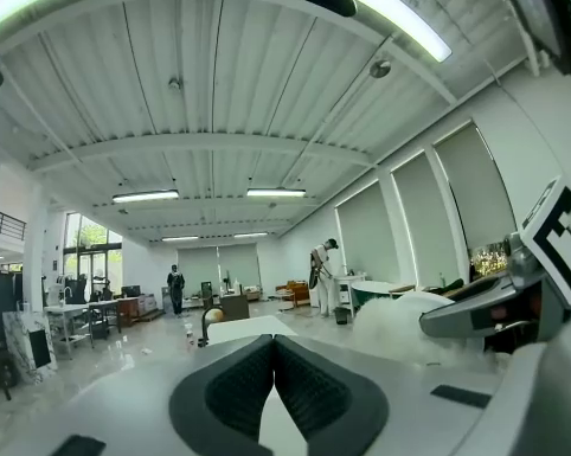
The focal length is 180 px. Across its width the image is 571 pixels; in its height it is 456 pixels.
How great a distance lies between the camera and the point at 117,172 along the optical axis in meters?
2.212

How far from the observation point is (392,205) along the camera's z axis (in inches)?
120.59

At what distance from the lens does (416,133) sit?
223.6 centimetres

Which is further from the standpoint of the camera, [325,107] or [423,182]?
[423,182]

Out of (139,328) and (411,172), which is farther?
(139,328)

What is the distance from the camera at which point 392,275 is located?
3136 millimetres

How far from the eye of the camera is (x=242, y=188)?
373.9 cm

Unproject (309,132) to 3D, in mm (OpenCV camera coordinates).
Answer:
(361, -1390, 2458)

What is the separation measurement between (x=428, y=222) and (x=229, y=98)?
3310 mm

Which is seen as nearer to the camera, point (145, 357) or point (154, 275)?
point (145, 357)

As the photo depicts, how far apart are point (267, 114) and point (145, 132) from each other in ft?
5.122

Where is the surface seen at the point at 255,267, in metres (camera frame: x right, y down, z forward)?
(-1.009, 1.312, 5.834)

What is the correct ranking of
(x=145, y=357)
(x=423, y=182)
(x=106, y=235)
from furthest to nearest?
(x=106, y=235) > (x=423, y=182) > (x=145, y=357)

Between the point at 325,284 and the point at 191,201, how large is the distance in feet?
11.295

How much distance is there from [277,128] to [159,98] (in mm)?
1490

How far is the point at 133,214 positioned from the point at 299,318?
487.5 centimetres

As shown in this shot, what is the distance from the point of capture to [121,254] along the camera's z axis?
456.5 cm

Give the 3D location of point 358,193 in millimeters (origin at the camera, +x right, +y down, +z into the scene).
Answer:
(1643, -789, 3930)

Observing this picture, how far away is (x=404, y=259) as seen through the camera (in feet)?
9.377

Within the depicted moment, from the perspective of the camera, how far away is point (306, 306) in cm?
503.3

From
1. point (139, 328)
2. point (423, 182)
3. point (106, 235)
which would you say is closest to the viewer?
point (423, 182)

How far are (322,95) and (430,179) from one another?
2.093 m

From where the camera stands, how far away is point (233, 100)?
175.2cm
